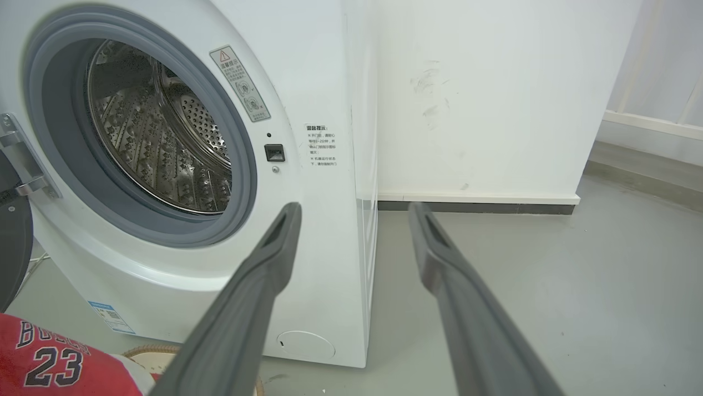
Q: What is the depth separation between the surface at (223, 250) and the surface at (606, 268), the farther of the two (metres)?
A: 0.301
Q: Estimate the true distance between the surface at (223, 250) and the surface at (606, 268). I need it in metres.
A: 0.983
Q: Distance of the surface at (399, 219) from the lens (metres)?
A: 1.012
